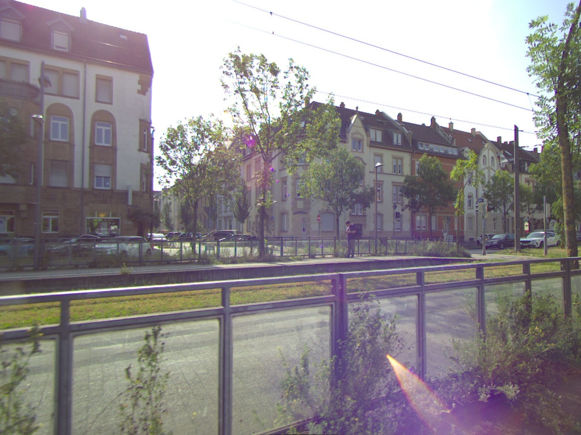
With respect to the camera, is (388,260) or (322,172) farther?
(322,172)

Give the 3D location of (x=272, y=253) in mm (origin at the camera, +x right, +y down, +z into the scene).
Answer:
(-732, 1445, 14822)

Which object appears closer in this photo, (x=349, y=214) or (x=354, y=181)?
(x=354, y=181)

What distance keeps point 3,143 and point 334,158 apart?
22.1m

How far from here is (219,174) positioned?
28.0 metres

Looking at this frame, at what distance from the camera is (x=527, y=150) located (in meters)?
70.6

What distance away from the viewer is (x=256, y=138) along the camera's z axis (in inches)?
559

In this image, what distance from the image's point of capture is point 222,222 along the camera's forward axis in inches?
2474

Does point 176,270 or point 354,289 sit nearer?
point 354,289

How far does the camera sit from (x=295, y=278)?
35.3ft

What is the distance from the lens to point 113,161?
30.8m

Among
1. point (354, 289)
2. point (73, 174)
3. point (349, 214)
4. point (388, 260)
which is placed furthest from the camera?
point (349, 214)

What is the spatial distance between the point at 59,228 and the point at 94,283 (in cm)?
2321

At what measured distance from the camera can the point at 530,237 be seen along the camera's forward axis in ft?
95.9

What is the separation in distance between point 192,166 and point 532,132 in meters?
22.5

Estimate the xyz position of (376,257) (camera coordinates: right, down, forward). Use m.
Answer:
(3.62, 1.61, 14.89)

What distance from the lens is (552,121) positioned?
5064 millimetres

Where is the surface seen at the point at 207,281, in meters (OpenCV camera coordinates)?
(-2.39, 1.79, 10.48)

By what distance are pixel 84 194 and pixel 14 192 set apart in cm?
444

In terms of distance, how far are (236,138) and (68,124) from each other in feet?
69.9

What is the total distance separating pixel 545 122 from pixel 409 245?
14796 mm

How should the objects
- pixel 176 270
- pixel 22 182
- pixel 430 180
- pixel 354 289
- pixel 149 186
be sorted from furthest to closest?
pixel 149 186
pixel 430 180
pixel 22 182
pixel 176 270
pixel 354 289

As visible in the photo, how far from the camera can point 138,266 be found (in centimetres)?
1180
